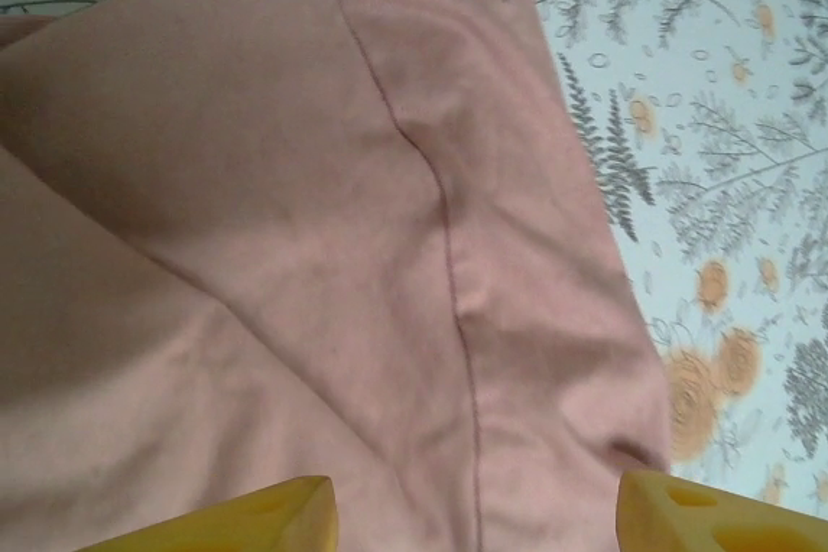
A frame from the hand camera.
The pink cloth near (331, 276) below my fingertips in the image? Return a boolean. False.
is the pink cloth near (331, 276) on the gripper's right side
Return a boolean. False
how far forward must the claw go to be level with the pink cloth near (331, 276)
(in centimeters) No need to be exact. The pink cloth near (331, 276): 7 cm.
